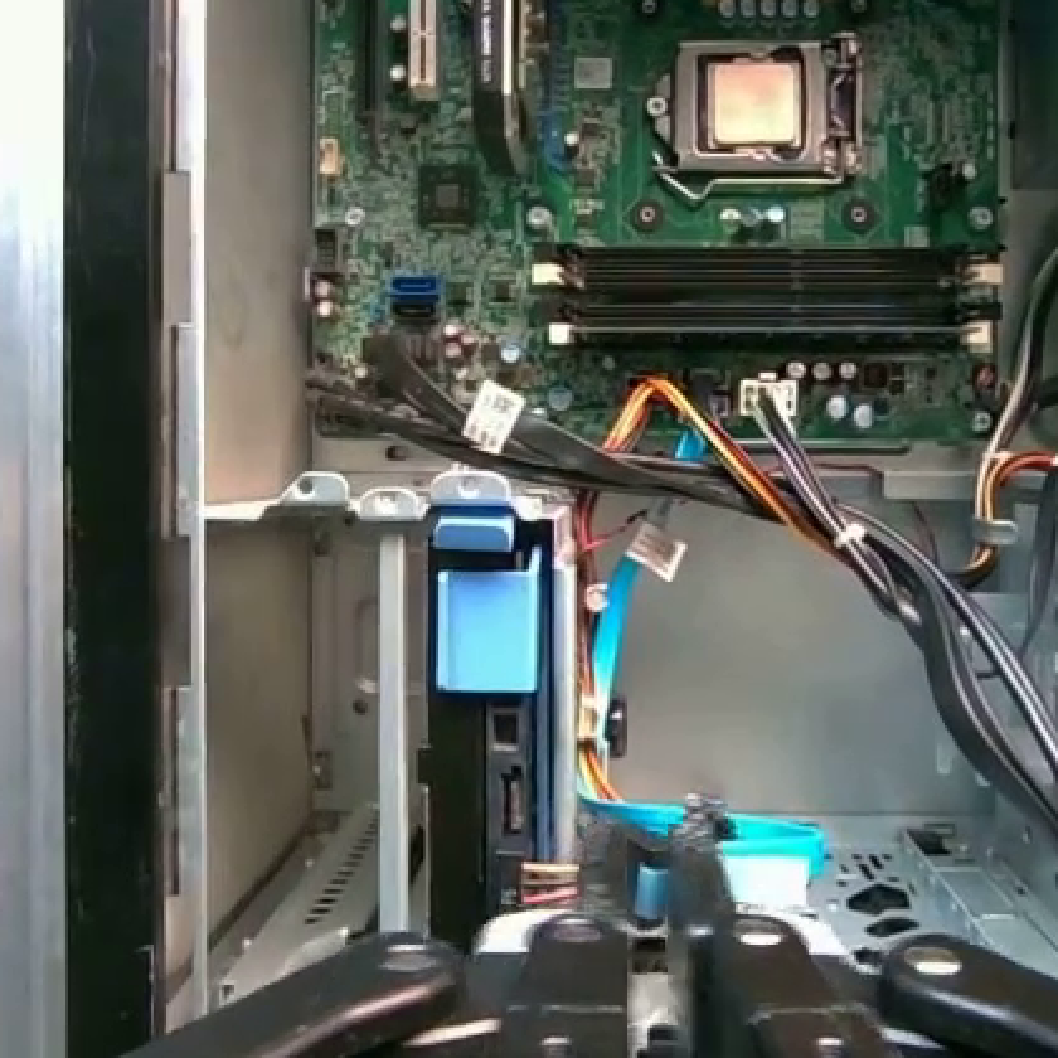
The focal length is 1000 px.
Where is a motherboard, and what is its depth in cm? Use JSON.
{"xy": [656, 109], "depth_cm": 35.1}
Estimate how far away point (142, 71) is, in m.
0.200
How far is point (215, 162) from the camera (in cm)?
26.7
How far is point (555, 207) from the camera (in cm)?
35.4
